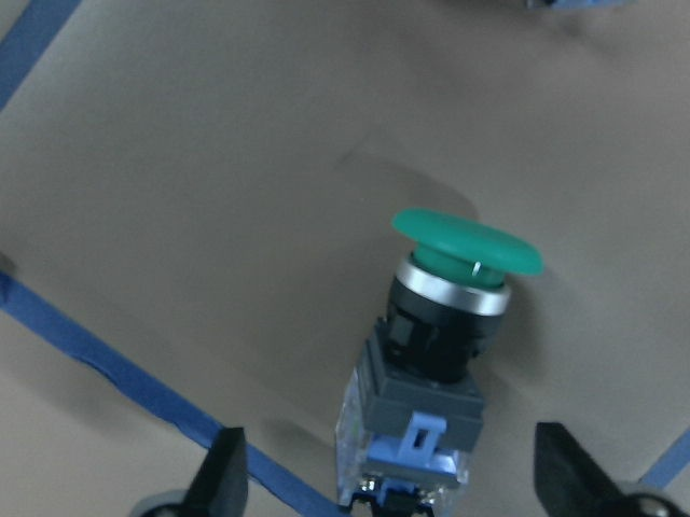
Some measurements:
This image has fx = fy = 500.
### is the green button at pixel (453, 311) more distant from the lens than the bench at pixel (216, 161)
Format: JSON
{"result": false}

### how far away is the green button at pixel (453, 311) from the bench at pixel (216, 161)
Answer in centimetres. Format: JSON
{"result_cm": 8.1}

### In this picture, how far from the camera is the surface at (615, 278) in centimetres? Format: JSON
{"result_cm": 16.1}

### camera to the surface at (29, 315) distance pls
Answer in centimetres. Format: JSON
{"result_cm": 15.0}

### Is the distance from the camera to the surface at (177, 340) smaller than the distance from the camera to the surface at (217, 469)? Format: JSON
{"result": false}

